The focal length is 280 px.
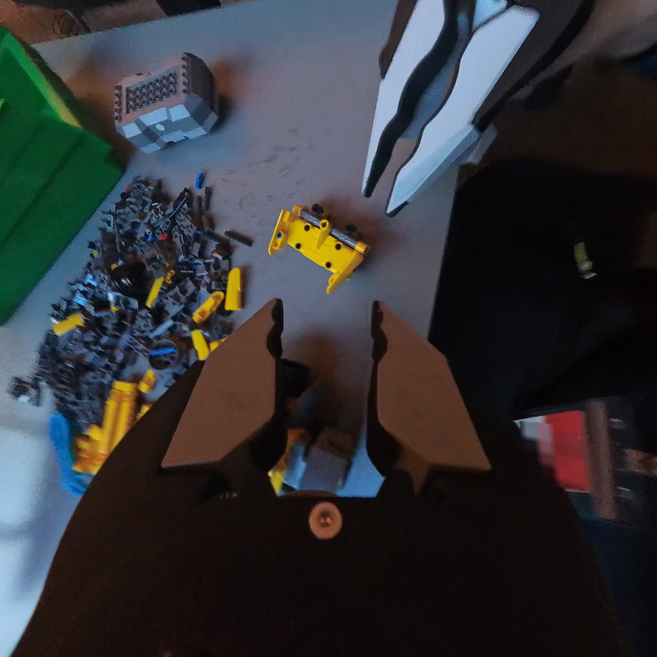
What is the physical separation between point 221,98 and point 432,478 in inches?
14.86

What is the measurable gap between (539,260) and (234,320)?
0.325 meters

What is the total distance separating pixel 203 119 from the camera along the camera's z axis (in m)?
0.262

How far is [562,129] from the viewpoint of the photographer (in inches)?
30.54

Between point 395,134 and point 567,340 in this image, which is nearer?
point 395,134

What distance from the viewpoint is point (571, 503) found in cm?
18.7

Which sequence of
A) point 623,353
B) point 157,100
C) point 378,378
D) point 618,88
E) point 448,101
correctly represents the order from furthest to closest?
point 618,88
point 157,100
point 623,353
point 448,101
point 378,378

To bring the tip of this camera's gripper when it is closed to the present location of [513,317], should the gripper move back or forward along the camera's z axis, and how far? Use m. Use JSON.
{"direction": "forward", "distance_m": 0.130}

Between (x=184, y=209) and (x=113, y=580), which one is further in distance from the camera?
(x=184, y=209)

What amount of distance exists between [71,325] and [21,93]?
0.998ft

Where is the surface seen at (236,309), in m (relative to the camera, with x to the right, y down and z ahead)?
(-0.086, -0.018, 0.256)

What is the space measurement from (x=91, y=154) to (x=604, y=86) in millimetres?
1205

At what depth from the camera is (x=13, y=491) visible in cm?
32.4

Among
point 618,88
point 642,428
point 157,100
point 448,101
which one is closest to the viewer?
point 448,101

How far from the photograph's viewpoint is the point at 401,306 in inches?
8.70

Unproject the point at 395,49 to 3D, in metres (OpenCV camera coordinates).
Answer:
(0.039, -0.163, 0.161)

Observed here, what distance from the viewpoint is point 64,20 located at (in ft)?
4.018

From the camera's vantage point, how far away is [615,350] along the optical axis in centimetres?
22.8

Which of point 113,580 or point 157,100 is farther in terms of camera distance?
point 157,100

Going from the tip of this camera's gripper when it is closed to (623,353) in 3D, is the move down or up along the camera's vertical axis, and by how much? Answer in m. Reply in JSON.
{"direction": "down", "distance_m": 0.035}

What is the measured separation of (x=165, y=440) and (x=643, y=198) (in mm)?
603

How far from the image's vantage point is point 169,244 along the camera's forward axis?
0.929 ft

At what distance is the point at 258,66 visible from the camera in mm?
276

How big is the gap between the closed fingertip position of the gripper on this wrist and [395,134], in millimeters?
125

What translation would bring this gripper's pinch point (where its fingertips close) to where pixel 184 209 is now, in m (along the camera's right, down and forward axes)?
(-0.149, -0.108, 0.134)

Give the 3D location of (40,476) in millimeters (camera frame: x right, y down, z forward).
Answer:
(-329, 169, 314)

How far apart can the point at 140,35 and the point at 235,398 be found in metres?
0.483
